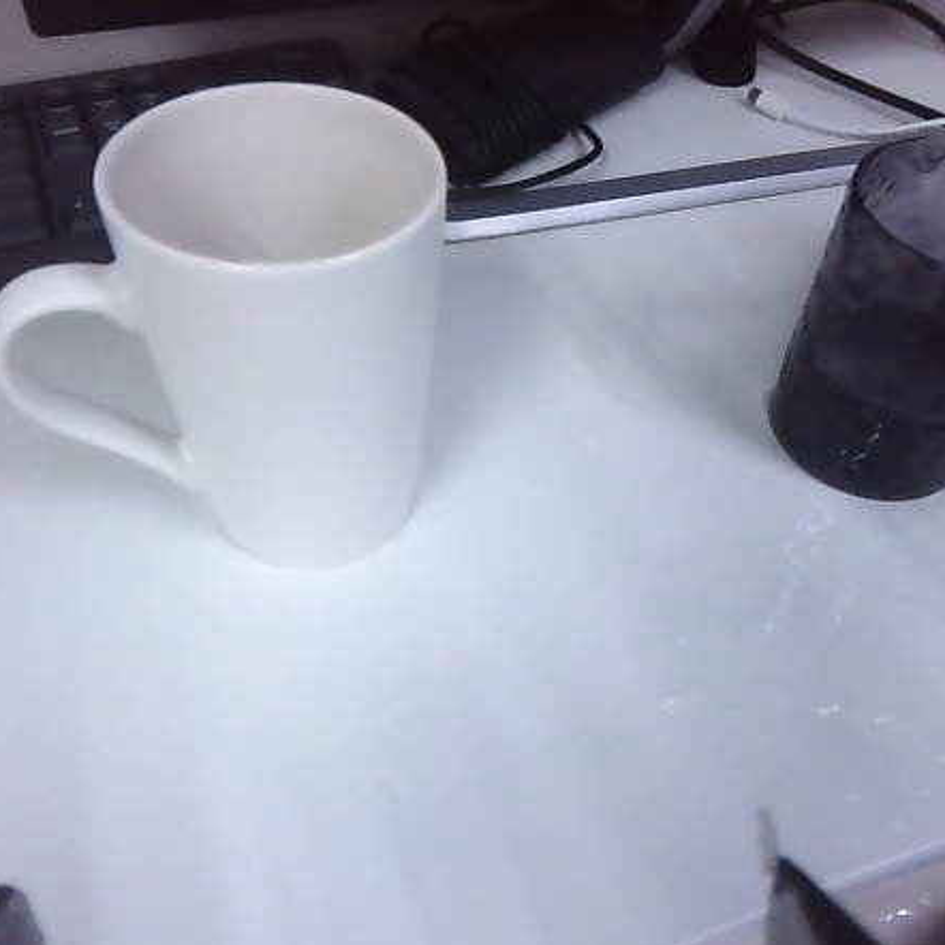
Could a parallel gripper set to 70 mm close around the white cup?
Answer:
No
